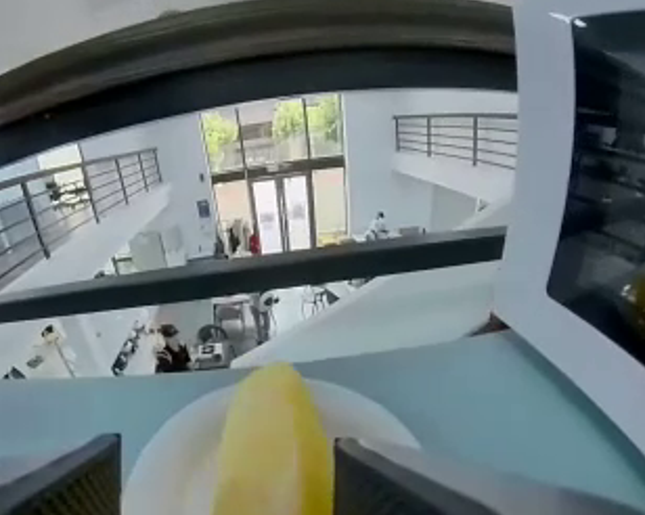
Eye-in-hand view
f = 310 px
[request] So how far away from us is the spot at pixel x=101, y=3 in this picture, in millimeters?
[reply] 2948 millimeters.
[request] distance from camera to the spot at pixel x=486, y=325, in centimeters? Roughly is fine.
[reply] 242 centimeters.
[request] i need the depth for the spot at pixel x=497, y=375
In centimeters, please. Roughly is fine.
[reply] 22 centimeters.
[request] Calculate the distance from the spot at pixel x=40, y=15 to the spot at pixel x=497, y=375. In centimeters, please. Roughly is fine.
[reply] 478 centimeters.
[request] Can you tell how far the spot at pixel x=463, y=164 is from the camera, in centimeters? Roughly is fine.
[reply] 553 centimeters.
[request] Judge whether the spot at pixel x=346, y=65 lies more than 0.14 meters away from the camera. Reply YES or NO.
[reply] YES.
